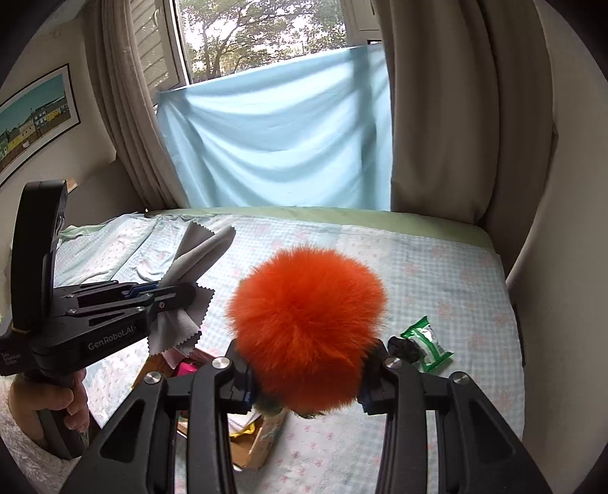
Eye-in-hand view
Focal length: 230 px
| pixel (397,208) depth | 832 millimetres |
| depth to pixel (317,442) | 340 millimetres |
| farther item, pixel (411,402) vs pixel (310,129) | pixel (310,129) |
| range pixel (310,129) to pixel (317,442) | 1059 millimetres |
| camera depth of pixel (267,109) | 877 millimetres |
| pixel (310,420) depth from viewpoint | 377 millimetres |
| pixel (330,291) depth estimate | 80 millimetres |
